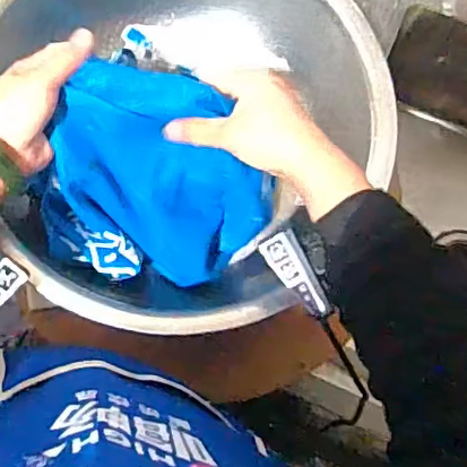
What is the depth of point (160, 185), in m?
0.460
